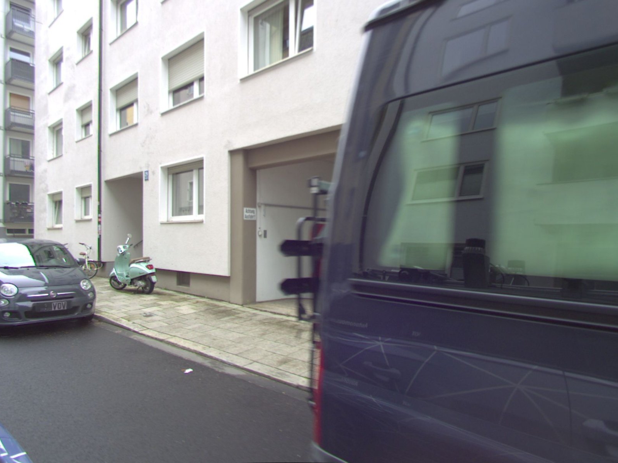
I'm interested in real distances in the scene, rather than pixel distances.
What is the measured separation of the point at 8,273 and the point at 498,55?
7256 millimetres

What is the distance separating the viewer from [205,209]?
8.55 m

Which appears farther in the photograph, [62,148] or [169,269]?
[62,148]

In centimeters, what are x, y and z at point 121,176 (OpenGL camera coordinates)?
(-563, 162, -1133)

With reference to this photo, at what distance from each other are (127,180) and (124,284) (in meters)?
4.77

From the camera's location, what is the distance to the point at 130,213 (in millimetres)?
12879

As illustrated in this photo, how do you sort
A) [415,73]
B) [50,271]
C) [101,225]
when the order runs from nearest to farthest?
1. [415,73]
2. [50,271]
3. [101,225]

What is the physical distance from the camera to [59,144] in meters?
16.4

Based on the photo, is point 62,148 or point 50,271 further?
point 62,148

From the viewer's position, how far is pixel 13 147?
77.1ft

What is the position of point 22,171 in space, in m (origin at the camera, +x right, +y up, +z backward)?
(-18.04, 3.64, -23.47)

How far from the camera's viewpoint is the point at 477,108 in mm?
1160

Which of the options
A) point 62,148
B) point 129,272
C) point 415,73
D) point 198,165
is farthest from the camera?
point 62,148

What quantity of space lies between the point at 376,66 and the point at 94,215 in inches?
539

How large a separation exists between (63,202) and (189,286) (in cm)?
1083

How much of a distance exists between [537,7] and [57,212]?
62.7 feet

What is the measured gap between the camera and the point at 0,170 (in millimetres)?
22597

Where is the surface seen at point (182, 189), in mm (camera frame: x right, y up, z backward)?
(-3415, 1096, -10268)

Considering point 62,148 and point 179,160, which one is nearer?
point 179,160

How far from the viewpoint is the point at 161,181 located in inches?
389

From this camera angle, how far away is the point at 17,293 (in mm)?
5664

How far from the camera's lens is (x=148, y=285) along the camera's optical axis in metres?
8.91

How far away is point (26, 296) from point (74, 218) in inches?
375
